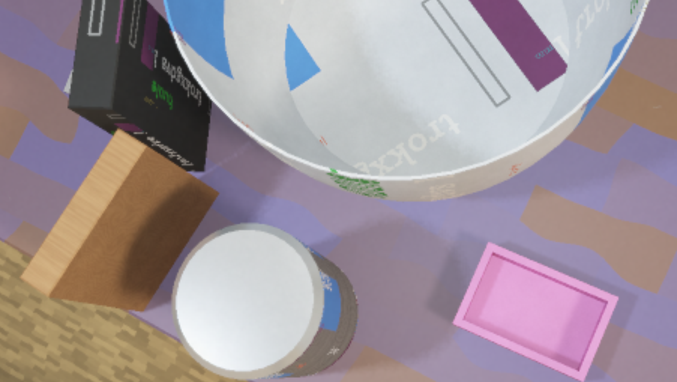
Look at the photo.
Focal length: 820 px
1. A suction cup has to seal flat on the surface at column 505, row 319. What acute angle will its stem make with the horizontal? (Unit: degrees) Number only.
90
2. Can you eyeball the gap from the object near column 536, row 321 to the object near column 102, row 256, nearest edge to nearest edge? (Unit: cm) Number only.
16.5
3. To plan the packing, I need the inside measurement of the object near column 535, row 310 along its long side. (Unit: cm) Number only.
7.0
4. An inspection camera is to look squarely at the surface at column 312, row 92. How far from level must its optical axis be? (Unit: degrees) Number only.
90
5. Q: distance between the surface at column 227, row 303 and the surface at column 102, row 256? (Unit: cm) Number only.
8.3
